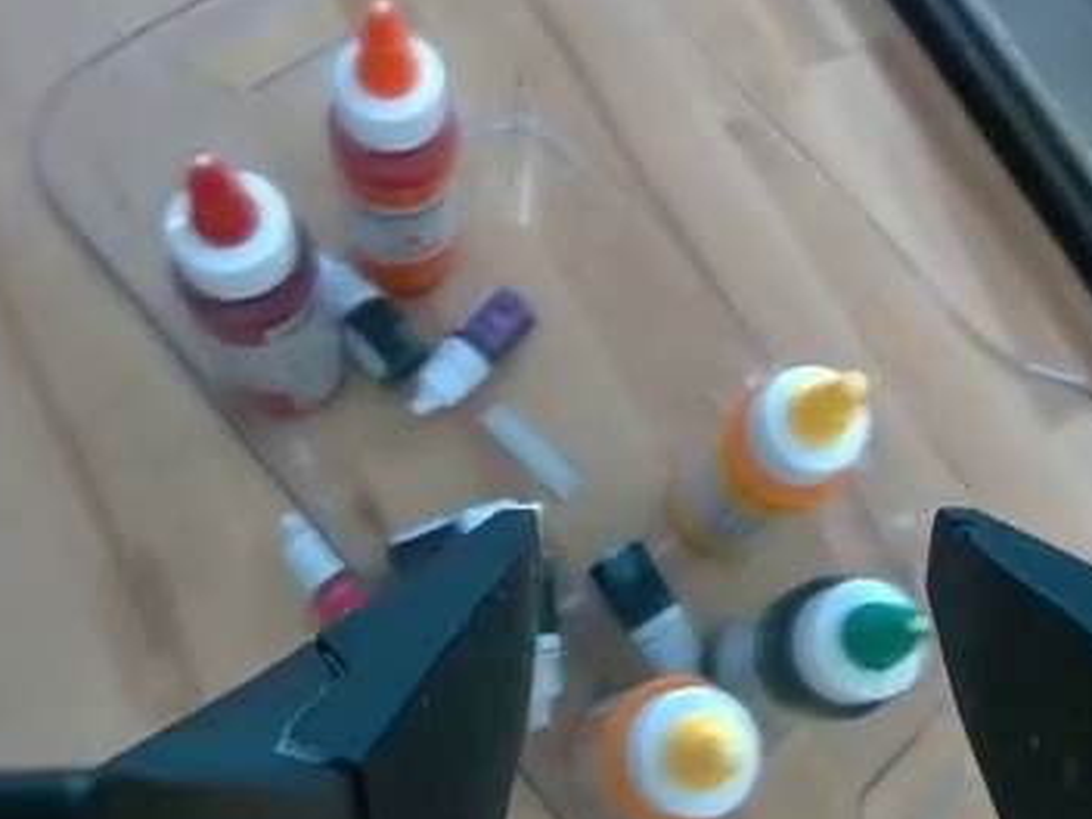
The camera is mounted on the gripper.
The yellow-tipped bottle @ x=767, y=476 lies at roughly 253 mm from the camera.
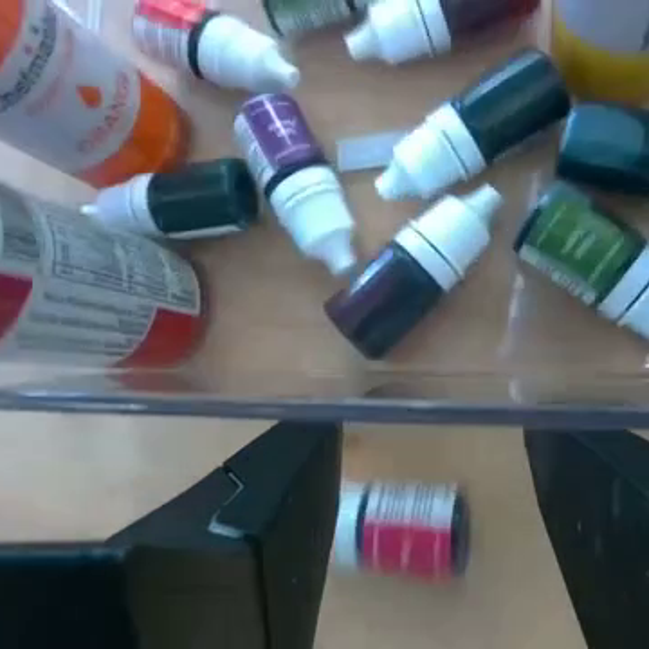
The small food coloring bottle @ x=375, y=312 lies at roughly 136 mm from the camera.
